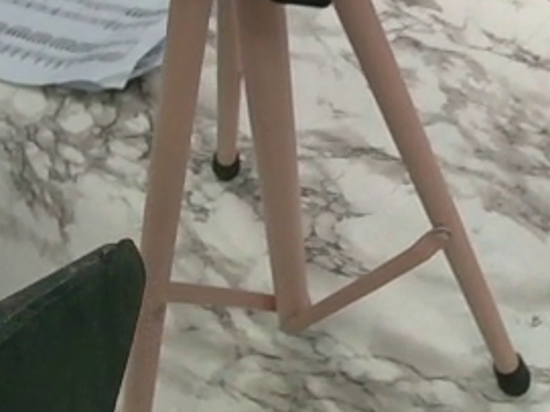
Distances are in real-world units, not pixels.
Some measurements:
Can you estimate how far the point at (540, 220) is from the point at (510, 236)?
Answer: Around 1.0 in.
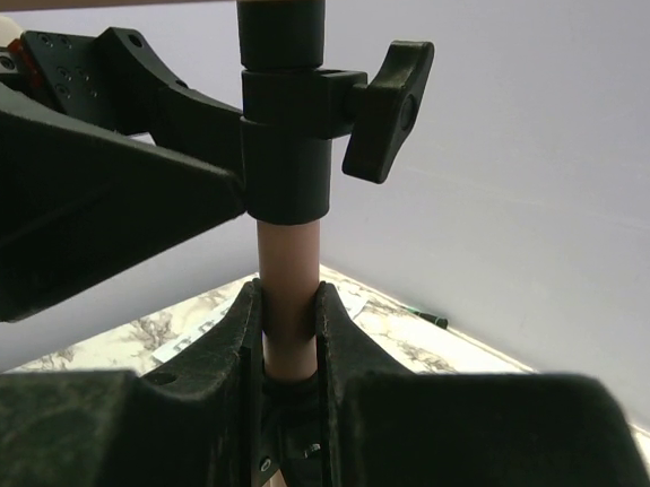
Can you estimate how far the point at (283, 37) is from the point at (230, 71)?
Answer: Around 28.6 in.
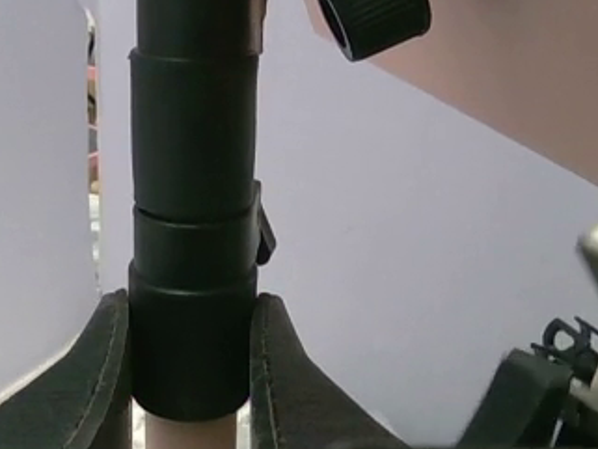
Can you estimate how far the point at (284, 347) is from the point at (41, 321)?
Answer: Around 30.5 in.
